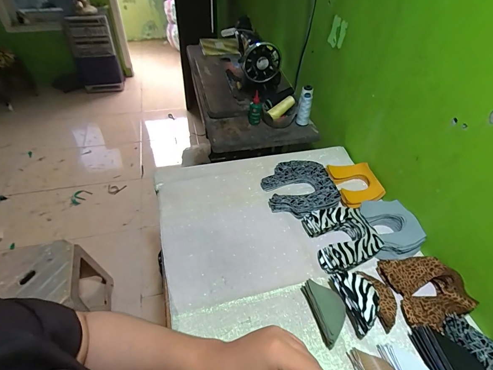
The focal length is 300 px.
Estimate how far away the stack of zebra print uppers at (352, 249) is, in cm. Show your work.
Opposite edges: (317, 260), (378, 234)
Actual span ≈ 15.9 cm
Span in the image = √((378 - 317)² + (260 - 234)²) = 66 px
Depth = focal length × actual span / span in the image = 300 × 15.9 / 66 = 72.3 cm
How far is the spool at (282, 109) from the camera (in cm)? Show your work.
Opposite edges: (270, 116), (294, 99)
Actual span ≈ 10.6 cm
Span in the image = √((294 - 270)² + (116 - 99)²) = 29 px
Depth = focal length × actual span / span in the image = 300 × 10.6 / 29 = 109.7 cm
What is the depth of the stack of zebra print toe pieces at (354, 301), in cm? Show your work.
Opposite edges: (333, 273), (365, 336)
Actual span ≈ 14.1 cm
Span in the image = √((365 - 333)² + (336 - 273)²) = 71 px
Depth = focal length × actual span / span in the image = 300 × 14.1 / 71 = 59.6 cm
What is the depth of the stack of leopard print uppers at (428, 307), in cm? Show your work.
Opposite edges: (392, 260), (439, 332)
Actual span ≈ 18.0 cm
Span in the image = √((439 - 392)² + (332 - 260)²) = 86 px
Depth = focal length × actual span / span in the image = 300 × 18.0 / 86 = 62.8 cm
